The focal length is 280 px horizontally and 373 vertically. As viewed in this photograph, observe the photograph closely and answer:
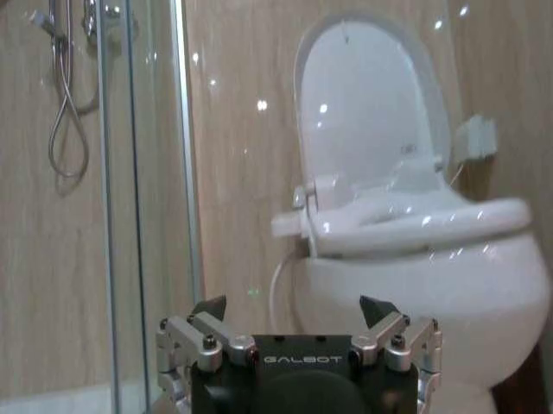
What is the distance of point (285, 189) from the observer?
3.529 feet

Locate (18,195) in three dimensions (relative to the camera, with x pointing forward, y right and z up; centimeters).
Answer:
(108.0, -100.9, 4.2)

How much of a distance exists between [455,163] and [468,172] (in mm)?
83

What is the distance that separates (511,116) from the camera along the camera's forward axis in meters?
0.865

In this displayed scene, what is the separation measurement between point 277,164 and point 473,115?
2.410 feet

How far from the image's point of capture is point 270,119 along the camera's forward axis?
3.631 ft

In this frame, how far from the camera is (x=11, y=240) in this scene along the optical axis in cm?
106.3

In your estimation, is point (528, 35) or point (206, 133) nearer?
point (528, 35)

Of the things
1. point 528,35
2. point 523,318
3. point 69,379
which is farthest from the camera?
point 69,379

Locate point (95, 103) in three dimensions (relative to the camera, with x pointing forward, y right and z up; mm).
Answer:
(1110, -731, 316)

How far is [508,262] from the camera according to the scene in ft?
1.202

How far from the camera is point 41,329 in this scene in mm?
1030

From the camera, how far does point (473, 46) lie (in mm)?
1007

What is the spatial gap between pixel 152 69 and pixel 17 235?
2.295ft

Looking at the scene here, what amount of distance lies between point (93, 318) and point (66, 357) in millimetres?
140

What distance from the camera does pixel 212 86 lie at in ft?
3.687

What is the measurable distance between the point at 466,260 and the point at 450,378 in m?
0.135

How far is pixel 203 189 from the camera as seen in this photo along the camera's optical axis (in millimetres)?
1085

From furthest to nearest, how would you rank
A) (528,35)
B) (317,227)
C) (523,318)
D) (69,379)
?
(69,379) > (528,35) > (317,227) > (523,318)

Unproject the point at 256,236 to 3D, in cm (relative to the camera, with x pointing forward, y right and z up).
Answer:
(105.9, -8.8, -7.5)

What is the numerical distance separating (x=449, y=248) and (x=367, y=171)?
430 millimetres

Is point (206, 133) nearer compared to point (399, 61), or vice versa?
point (399, 61)
